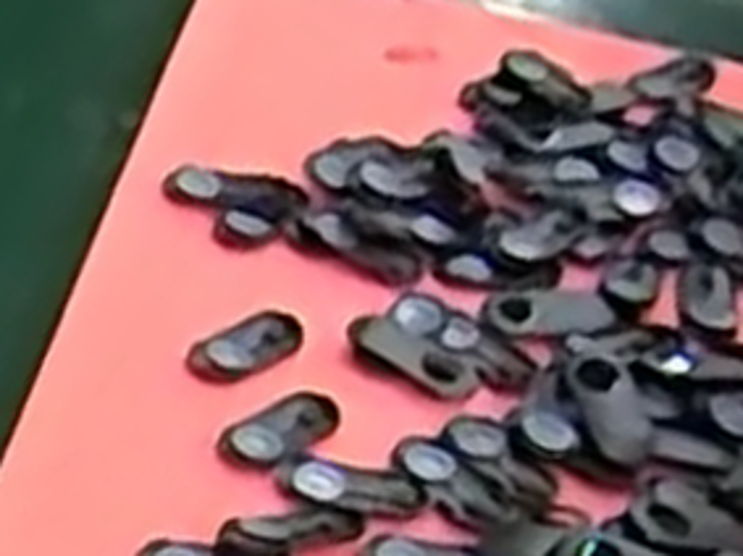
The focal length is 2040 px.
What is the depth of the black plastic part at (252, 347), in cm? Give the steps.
Edges: (190, 373), (299, 321)
Actual size ~ 2.7 cm
Size in the image = sqrt((299 - 190)**2 + (373 - 321)**2) = 121 px
Depth = focal length * actual size / size in the image = 2040 * 2.7 / 121 = 45.5 cm
